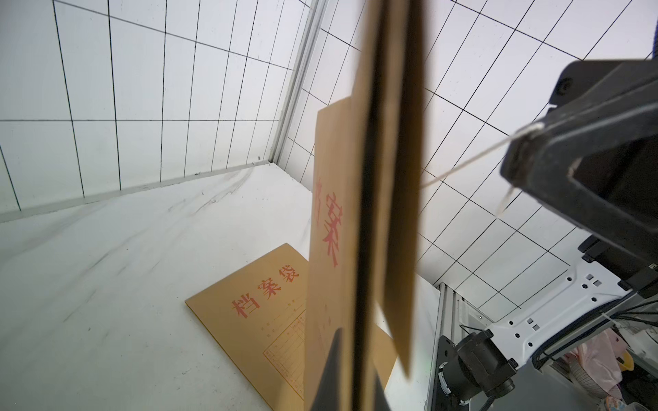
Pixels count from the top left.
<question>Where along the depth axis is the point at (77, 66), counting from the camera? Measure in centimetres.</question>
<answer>~35.3 cm</answer>
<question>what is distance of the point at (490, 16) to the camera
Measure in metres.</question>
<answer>~0.496 m</answer>
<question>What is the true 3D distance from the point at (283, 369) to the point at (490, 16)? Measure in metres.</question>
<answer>~0.759 m</answer>
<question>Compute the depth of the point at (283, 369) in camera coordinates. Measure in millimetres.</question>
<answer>~361 mm</answer>
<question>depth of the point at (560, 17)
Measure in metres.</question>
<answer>~0.450 m</answer>
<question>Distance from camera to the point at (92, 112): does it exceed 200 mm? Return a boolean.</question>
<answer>True</answer>
